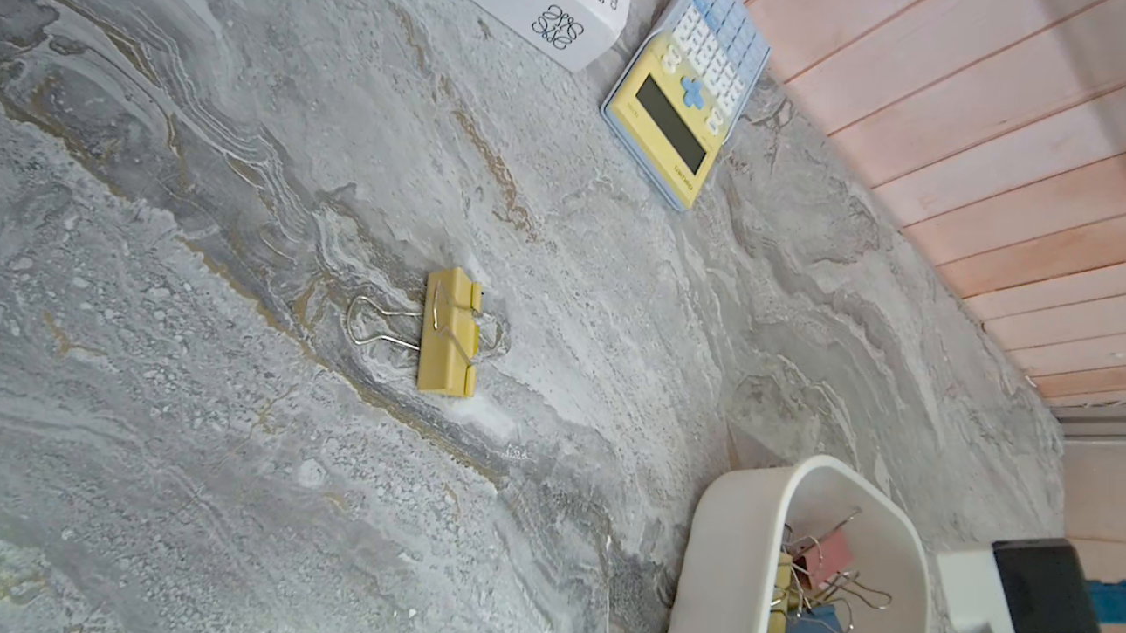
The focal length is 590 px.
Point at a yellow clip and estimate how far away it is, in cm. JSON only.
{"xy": [455, 292], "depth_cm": 24.9}
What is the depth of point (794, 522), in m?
0.376
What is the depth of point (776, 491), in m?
0.288
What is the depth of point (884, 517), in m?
0.346
